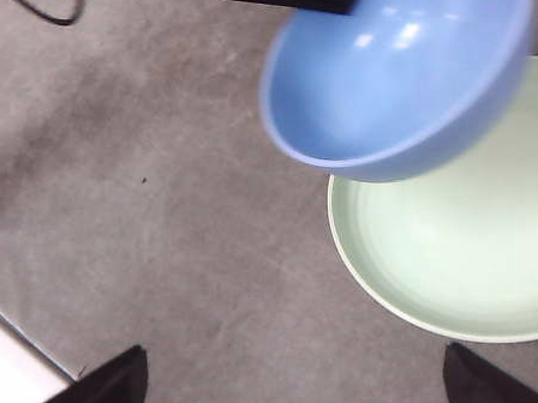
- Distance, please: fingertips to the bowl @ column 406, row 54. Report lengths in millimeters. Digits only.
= 215
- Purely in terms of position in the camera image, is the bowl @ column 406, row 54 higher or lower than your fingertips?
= higher
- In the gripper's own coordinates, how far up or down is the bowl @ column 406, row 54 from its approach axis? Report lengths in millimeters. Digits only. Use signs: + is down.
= -56
